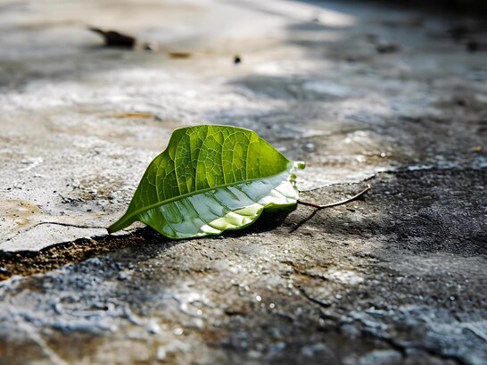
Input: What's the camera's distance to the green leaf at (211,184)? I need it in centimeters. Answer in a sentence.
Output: The distance between the lens and the green leaf at (211,184) is 44.0 cm.
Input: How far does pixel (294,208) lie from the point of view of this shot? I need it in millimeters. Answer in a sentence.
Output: Pixel (294,208) sits 462 mm from the camera.
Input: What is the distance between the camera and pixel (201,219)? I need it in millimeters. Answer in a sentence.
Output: The distance between the lens and pixel (201,219) is 428 mm.
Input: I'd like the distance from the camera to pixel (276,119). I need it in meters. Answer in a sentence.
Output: The z-distance from the camera to pixel (276,119) is 0.598 m.
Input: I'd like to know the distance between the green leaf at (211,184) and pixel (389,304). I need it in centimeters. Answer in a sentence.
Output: The vector from the green leaf at (211,184) to pixel (389,304) has a length of 9.3 cm.
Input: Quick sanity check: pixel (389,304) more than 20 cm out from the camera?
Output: Yes.
